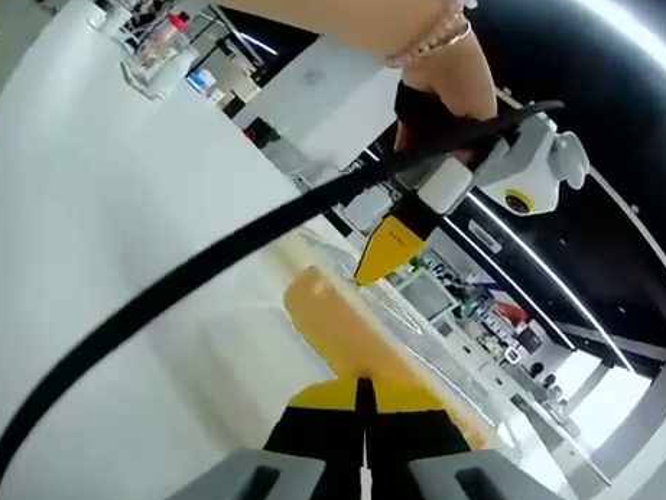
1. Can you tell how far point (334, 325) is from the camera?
0.14 m.
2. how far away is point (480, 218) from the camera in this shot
That's 4.73 m.
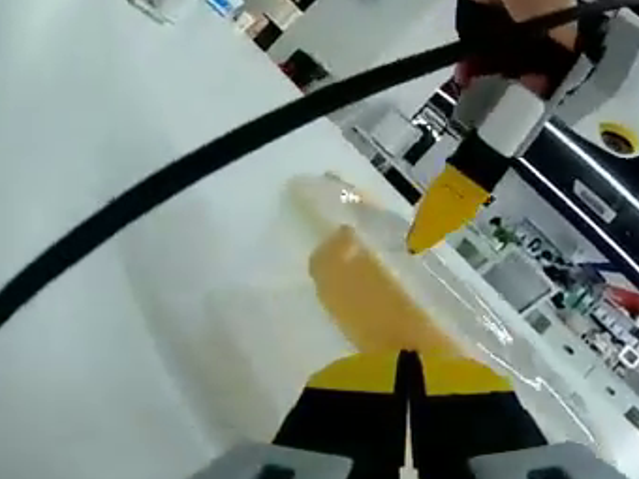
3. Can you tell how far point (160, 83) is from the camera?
0.34 m.
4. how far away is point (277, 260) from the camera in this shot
That's 0.26 m.
